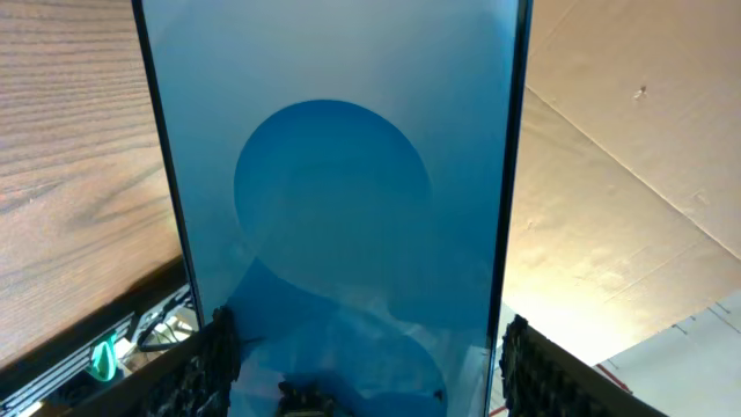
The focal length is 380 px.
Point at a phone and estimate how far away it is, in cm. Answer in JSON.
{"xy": [338, 103], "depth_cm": 7.5}
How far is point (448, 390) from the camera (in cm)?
9.8
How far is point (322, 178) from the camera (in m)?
0.080
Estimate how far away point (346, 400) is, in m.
0.097
